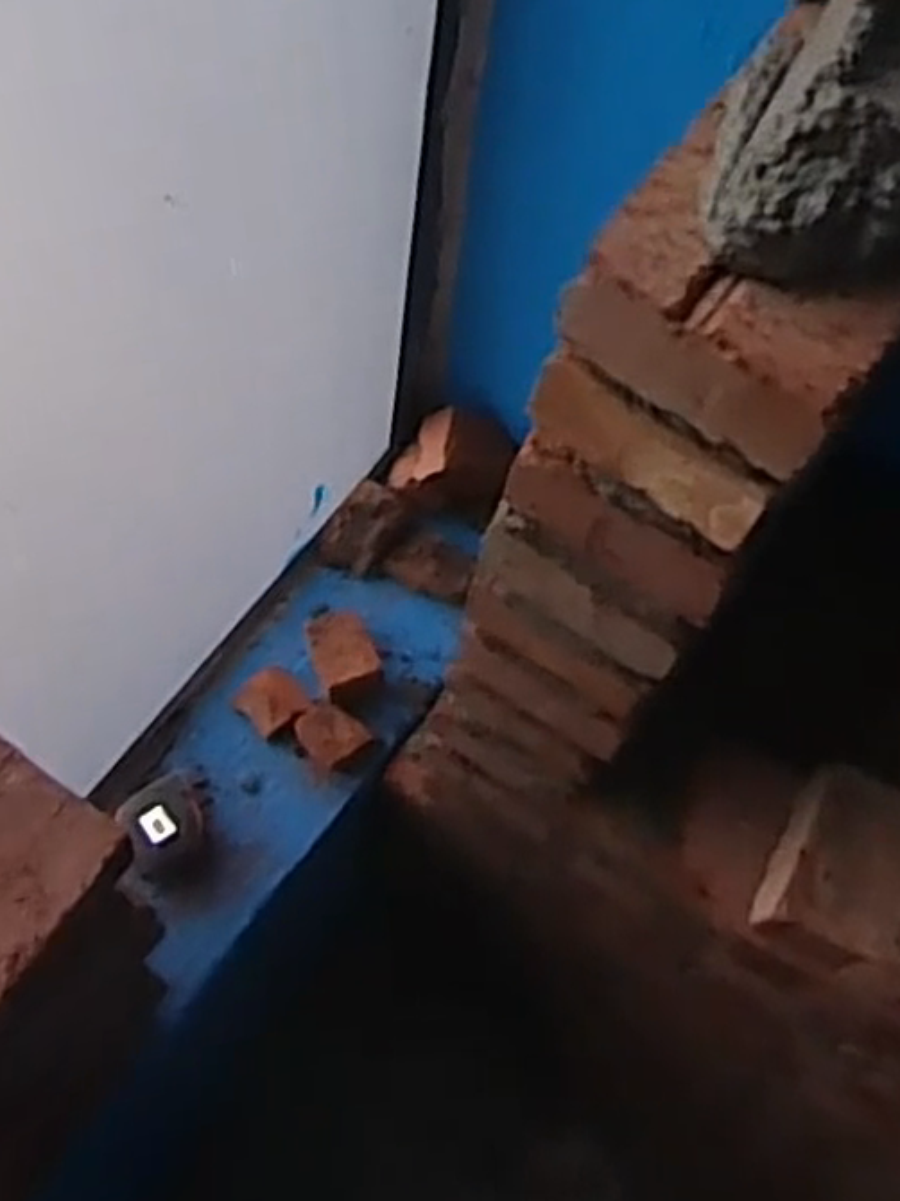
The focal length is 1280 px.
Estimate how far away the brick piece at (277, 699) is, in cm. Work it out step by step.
Edges: (250, 724), (297, 679)
True size: about 5.2 cm
Apparent size = sqrt((297 - 250)^2 + (724 - 679)^2) = 65 px
Distance from the camera = focal length * true size / apparent size = 1280 * 5.2 / 65 = 102.4 cm
